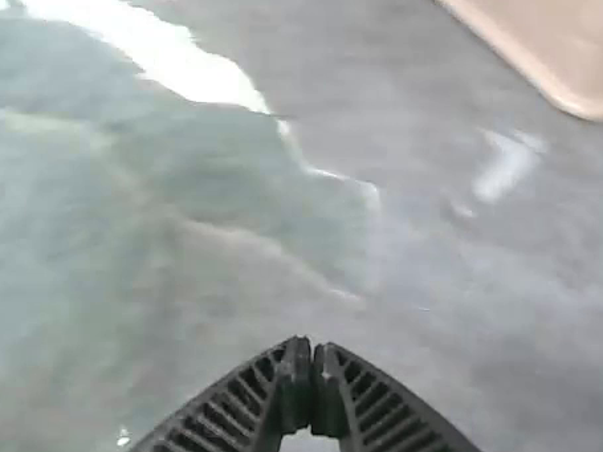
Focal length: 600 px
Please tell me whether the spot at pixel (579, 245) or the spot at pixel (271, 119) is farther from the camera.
The spot at pixel (271, 119).

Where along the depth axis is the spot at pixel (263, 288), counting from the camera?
221 mm.

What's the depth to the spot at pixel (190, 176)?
246 mm.

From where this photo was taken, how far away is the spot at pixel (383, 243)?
218 mm.

